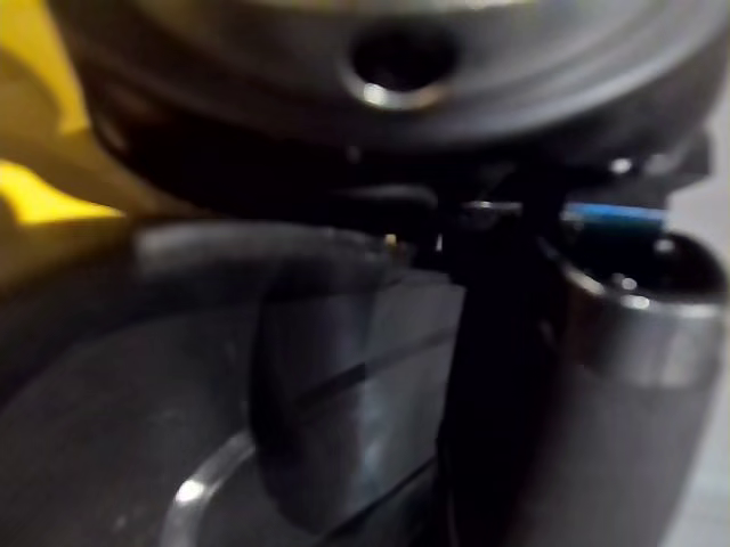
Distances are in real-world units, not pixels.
A straight line from the spot at (291, 100) to the spot at (638, 507) would be 8.2 centimeters long.
The spot at (56, 377) sits 4.6 centimeters from the camera.
The depth of the spot at (626, 147) is 6.7 centimeters.
Relative to the camera, the spot at (638, 507) sits at a depth of 5.0 centimeters.
